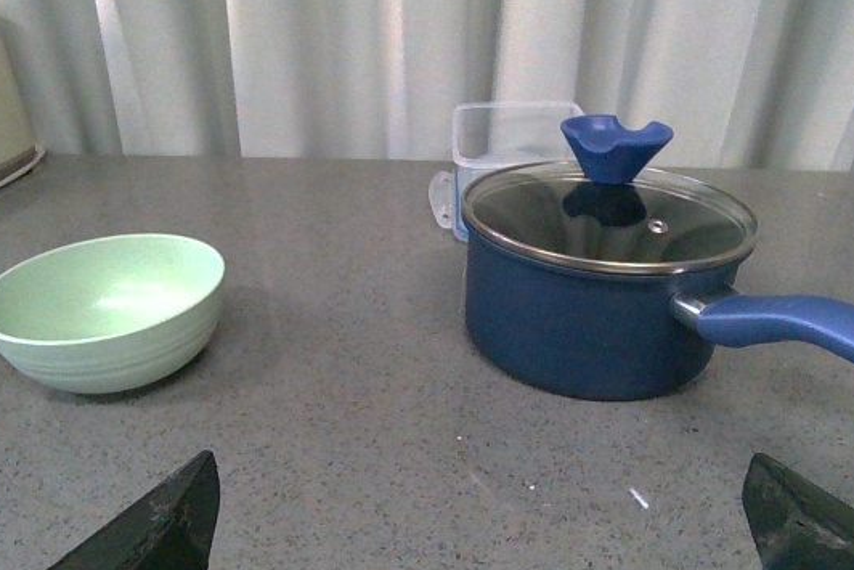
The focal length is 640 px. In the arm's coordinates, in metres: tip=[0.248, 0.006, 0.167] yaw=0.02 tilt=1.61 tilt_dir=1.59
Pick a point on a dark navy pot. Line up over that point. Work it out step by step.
Dark navy pot: at (605, 289)
Spot straight below the gripper: below the image
Gap right in the image ≈ 0.086 m
Gap up in the image ≈ 0.219 m
Image right, in the arm's axes = (cos(yaw), sin(yaw)) = (cos(0.02), sin(0.02)) = (1.000, 0.020)
Image up, in the arm's axes = (-sin(yaw), cos(yaw)) = (-0.020, 1.000)
Move = gap right * image right + gap up * image up = 0.086 * (1.000, 0.020) + 0.219 * (-0.020, 1.000) = (0.082, 0.221) m
New position = tip + move = (0.248, 0.006) + (0.082, 0.221) = (0.330, 0.227) m
Distance to move = sqrt(0.082^2 + 0.221^2) = 0.236 m
Already lined up (within 0.02 m)? 0.236 >= 0.02, so no
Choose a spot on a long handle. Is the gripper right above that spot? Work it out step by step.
Long handle: at (817, 334)
Spot straight below the gripper: below the image
Gap right in the image ≈ 0.158 m
Gap up in the image ≈ 0.156 m
Image right, in the arm's axes = (cos(yaw), sin(yaw)) = (cos(0.02), sin(0.02)) = (1.000, 0.020)
Image up, in the arm's axes = (-sin(yaw), cos(yaw)) = (-0.020, 1.000)
Move = gap right * image right + gap up * image up = 0.158 * (1.000, 0.020) + 0.156 * (-0.020, 1.000) = (0.155, 0.159) m
New position = tip + move = (0.248, 0.006) + (0.155, 0.159) = (0.403, 0.165) m
Distance to move = sqrt(0.155^2 + 0.159^2) = 0.222 m
Lined up (within 0.02 m)? 0.222 >= 0.02, so no
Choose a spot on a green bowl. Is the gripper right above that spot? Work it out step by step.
Green bowl: at (101, 312)
Spot straight below the gripper: below the image
Gap right in the image ≈ -0.223 m
Gap up in the image ≈ 0.304 m
Image right, in the arm's axes = (cos(yaw), sin(yaw)) = (cos(0.02), sin(0.02)) = (1.000, 0.020)
Image up, in the arm's axes = (-sin(yaw), cos(yaw)) = (-0.020, 1.000)
Move = gap right * image right + gap up * image up = -0.223 * (1.000, 0.020) + 0.304 * (-0.020, 1.000) = (-0.229, 0.300) m
New position = tip + move = (0.248, 0.006) + (-0.229, 0.300) = (0.019, 0.306) m
Distance to move = sqrt((-0.229)^2 + 0.300^2) = 0.377 m
Lined up (within 0.02 m)? 0.377 >= 0.02, so no
